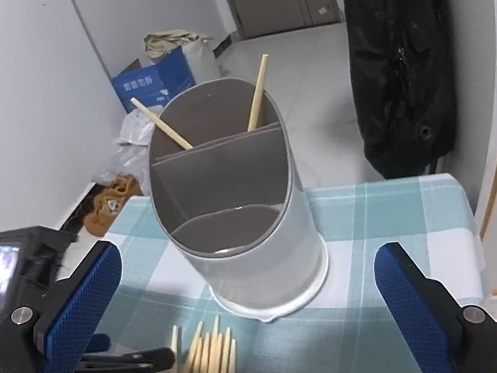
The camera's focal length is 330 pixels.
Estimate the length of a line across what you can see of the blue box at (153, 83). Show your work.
True span ≈ 35.3 cm
Edges: (120, 99), (189, 68)
Span in pixels = √((189 - 120)² + (99 - 68)²) = 76 px
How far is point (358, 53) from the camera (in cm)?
41.0
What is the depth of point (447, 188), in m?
0.303
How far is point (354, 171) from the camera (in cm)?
97.7
